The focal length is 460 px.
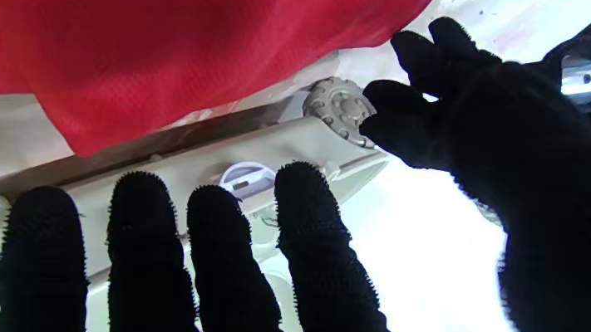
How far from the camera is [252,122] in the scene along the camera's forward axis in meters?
0.30

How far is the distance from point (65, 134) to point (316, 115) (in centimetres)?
18.2

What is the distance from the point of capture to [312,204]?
123 mm

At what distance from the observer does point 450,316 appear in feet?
2.45

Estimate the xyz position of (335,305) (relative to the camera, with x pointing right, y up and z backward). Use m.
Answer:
(0.009, -0.033, -0.108)

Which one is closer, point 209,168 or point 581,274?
point 581,274

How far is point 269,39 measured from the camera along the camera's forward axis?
16.0 cm

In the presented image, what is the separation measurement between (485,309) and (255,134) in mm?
691

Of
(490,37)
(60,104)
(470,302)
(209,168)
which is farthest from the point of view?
(470,302)

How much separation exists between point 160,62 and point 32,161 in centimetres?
10.0

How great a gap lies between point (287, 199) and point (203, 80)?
0.06 meters

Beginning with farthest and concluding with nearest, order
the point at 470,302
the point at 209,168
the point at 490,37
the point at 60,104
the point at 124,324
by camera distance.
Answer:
the point at 470,302 → the point at 490,37 → the point at 209,168 → the point at 60,104 → the point at 124,324

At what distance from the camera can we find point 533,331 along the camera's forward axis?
62 millimetres

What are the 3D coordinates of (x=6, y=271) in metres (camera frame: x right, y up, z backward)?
(-0.066, -0.024, -0.097)

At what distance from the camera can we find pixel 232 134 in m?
0.30

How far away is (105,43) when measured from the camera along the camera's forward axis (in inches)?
4.84

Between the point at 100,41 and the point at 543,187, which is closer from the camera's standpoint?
the point at 543,187

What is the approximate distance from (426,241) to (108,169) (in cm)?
67.0

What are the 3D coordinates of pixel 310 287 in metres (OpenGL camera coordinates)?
(0.003, -0.030, -0.112)

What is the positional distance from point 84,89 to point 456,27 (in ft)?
0.59

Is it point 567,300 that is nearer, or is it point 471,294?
point 567,300

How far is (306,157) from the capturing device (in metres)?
0.27

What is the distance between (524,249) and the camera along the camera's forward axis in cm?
6.5
